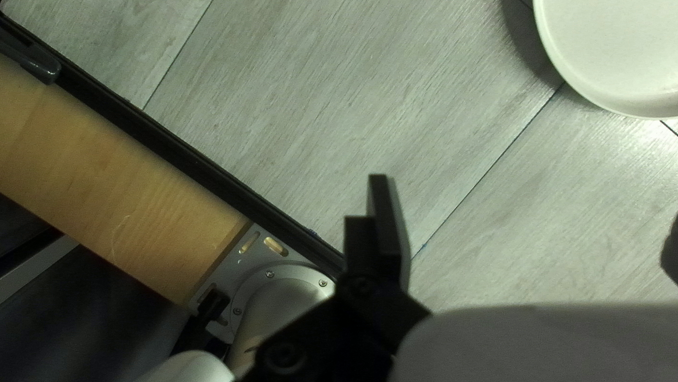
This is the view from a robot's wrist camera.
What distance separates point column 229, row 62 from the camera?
approximately 46.0 cm

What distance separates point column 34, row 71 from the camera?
approximately 41.1 cm

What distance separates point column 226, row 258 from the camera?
approximately 45.8 cm

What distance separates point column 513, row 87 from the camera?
approximately 46.9 cm

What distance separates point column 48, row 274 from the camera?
approximately 58.9 cm

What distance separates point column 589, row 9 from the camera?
approximately 45.0 cm

